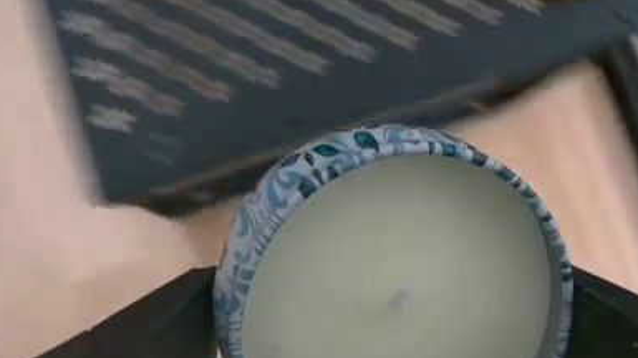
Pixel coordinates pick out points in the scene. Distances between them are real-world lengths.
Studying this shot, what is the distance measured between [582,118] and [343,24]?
0.725 feet

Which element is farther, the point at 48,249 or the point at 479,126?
the point at 479,126

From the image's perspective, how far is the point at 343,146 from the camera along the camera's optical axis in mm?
85

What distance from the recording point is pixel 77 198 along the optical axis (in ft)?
0.968

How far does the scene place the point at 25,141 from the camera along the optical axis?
0.974ft

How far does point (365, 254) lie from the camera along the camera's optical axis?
0.298ft

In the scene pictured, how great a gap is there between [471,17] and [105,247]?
0.722 feet

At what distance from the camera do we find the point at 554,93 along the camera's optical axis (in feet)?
1.103

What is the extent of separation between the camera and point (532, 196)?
0.089m

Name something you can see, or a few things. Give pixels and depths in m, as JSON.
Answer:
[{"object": "round blue-and-white candle tin", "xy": [400, 307], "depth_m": 0.094}, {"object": "round side wall", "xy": [227, 307], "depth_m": 0.083}]

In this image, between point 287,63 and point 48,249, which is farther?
point 48,249

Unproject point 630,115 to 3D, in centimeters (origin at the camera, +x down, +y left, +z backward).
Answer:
(-3.9, -19.3, -32.8)

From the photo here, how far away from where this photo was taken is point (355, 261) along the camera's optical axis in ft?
0.297

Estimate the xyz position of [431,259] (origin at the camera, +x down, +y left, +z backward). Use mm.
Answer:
(14, -20, -94)

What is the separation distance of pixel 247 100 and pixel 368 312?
9.9 centimetres

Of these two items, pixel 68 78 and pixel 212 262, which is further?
pixel 212 262

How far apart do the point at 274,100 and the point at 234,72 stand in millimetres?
16

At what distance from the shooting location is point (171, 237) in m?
0.298
